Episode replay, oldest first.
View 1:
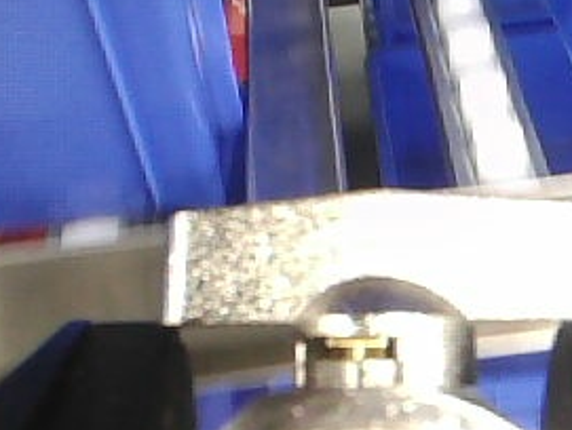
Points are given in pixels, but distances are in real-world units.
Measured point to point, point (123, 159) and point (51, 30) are 7 cm apart.
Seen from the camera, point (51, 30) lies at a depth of 35 cm.
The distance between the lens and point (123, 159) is 40 cm.
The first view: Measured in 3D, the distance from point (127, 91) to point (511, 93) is 18 cm.
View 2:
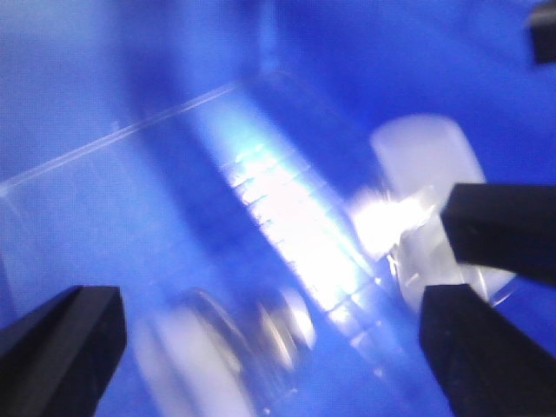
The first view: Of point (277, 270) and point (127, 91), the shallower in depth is point (277, 270).
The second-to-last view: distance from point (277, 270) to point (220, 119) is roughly 30 cm
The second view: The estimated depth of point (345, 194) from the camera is 34 cm.
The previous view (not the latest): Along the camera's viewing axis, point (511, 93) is 46 cm out.
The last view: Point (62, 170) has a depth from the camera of 35 cm.
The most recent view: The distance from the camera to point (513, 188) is 11 cm.
